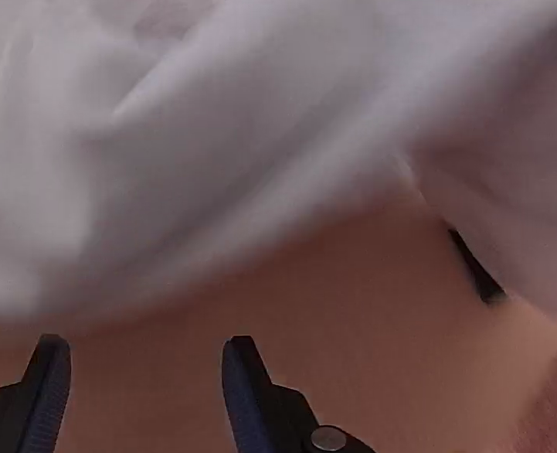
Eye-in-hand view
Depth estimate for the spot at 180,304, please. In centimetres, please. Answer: 17.6 cm.
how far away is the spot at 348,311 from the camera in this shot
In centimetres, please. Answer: 21.3 cm.
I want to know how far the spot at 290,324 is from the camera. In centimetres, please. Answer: 19.5 cm.
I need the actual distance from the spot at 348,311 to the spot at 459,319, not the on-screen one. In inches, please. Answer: 3.1 in.
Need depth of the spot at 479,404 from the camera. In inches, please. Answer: 8.8 in.
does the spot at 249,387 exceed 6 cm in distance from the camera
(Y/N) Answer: Y.
